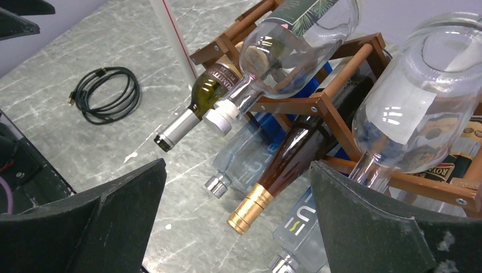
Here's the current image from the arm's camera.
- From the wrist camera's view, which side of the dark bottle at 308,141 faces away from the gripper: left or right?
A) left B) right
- B
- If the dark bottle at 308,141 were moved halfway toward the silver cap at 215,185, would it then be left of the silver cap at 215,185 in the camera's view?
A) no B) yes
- A
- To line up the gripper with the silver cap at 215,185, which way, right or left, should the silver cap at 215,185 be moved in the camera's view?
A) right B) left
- A
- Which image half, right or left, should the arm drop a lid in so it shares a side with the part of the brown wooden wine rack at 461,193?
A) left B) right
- B
